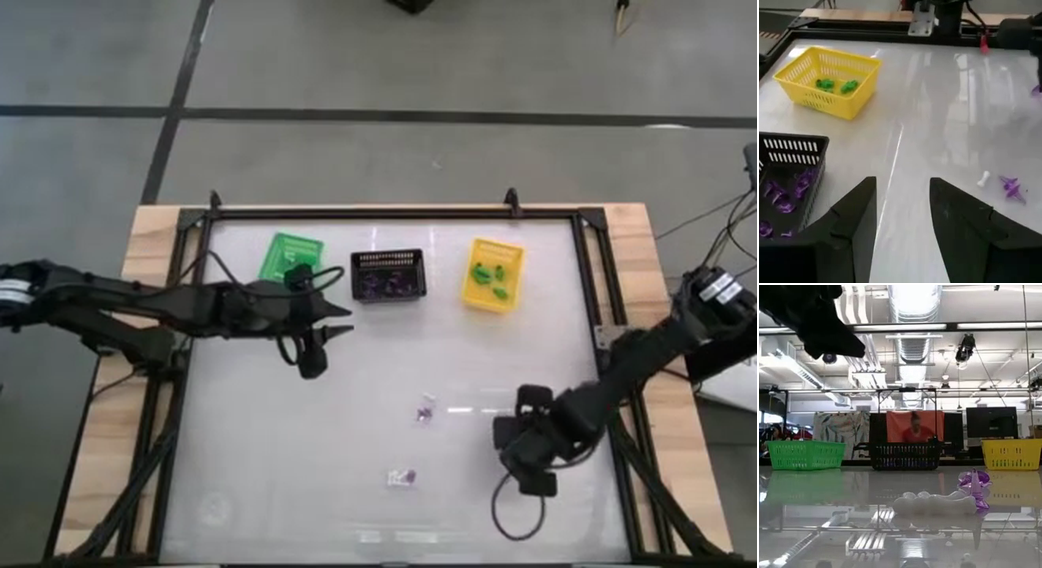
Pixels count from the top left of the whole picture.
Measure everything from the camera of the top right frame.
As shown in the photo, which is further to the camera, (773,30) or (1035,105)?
(773,30)

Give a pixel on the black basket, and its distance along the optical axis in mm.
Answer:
[787,196], 313 mm

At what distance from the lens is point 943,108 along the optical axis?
1.422 feet

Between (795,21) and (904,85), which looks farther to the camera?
(795,21)

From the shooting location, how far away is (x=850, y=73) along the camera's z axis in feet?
1.514

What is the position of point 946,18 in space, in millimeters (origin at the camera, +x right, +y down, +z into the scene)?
(95, -258, 542)

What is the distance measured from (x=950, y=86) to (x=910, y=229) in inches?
11.16

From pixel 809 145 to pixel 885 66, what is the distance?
0.265m

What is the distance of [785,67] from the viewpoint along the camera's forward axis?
414 mm

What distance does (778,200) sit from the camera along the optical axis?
0.308m

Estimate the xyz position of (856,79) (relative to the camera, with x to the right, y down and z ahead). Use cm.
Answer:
(-8.0, -11.2, 46.0)

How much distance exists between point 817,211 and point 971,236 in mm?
272

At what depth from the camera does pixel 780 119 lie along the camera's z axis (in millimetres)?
415

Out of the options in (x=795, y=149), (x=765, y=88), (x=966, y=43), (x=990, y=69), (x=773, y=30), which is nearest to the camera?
(x=795, y=149)

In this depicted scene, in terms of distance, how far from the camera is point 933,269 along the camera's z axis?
26.5 centimetres

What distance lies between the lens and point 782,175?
0.333 m

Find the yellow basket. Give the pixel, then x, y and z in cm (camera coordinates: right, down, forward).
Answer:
(836, 83), at (-12.1, -10.8, 47.0)

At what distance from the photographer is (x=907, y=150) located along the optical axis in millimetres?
372

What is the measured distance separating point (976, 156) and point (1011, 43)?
16.2 centimetres
